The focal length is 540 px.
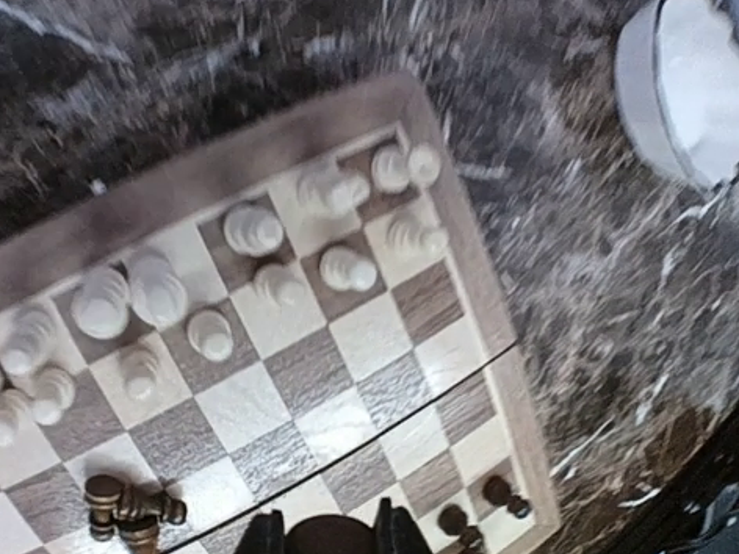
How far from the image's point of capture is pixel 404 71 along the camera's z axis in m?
0.221

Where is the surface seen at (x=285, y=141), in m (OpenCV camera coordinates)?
(-0.032, -0.053, 0.203)

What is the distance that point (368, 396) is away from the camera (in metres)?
0.231

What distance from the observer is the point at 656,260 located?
0.349m

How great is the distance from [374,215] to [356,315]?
4.2cm

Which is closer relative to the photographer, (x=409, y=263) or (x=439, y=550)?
(x=409, y=263)

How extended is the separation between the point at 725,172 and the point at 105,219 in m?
0.377

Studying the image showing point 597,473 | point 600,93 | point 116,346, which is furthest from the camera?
point 597,473

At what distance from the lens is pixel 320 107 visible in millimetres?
207

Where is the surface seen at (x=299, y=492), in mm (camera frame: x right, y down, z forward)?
(-29, 95, 223)

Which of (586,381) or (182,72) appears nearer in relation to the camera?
(182,72)

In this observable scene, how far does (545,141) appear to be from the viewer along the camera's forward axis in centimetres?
29.1

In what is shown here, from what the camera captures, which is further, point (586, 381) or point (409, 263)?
point (586, 381)

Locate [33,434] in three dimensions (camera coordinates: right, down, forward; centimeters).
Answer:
(-12.8, 6.3, 17.3)

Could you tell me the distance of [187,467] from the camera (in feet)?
0.659

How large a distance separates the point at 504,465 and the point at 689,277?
22.6 cm

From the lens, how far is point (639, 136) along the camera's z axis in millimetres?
311

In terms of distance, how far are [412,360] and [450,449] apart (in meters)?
0.055

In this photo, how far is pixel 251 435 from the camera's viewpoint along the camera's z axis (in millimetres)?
211

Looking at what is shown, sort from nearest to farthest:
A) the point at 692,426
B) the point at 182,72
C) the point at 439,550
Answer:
the point at 182,72 < the point at 439,550 < the point at 692,426

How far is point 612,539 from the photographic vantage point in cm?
37.8

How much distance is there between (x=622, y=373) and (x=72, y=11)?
15.20 inches

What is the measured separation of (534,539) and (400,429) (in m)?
0.140
